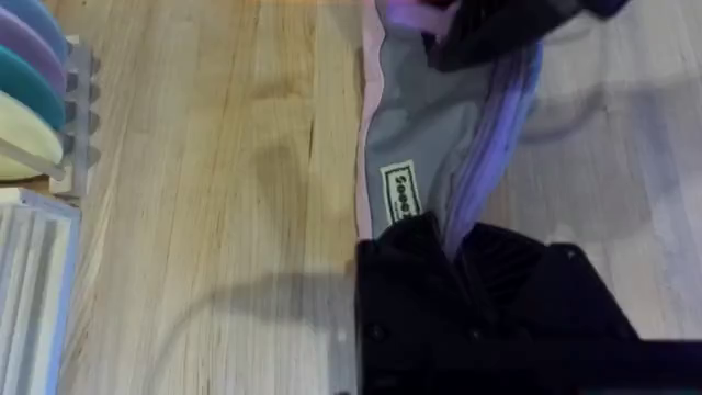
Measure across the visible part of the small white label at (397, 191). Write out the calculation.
Real size ≈ 1.6 cm
Edge pixels: (386, 194), (416, 188)
Size in pixels = √((416 − 386)² + (194 − 188)²) = 31 px
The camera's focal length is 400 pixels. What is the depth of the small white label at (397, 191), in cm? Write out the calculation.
Depth = focal length × real size ÷ size in pixels = 400 × 1.6 ÷ 31 = 20.6 cm
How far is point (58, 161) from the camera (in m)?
0.26
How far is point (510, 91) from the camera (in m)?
0.18
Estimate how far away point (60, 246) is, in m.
0.26
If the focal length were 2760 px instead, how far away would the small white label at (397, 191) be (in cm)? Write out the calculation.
Depth = focal length × real size ÷ size in pixels = 2760 × 1.6 ÷ 31 = 142.5 cm
